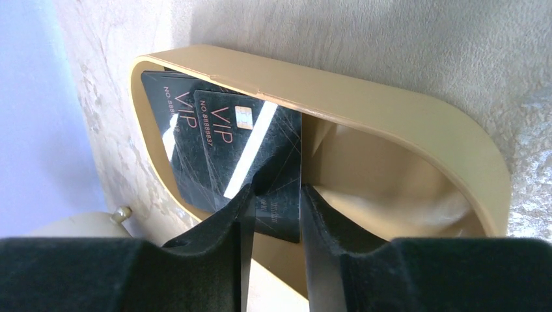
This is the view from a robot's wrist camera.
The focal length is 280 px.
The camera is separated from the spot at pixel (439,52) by 0.094 m.
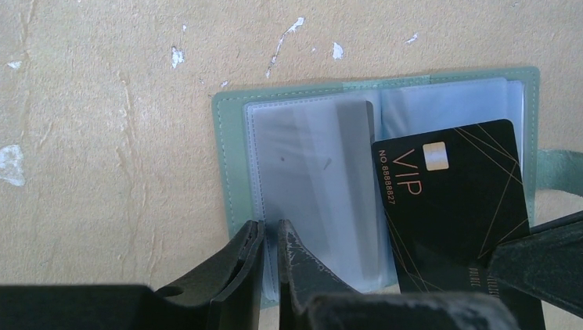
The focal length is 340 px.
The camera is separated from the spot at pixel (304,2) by 0.149 m.
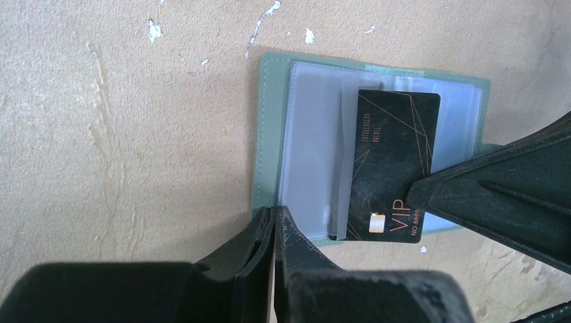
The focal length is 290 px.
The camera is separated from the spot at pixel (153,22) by 0.119 m.
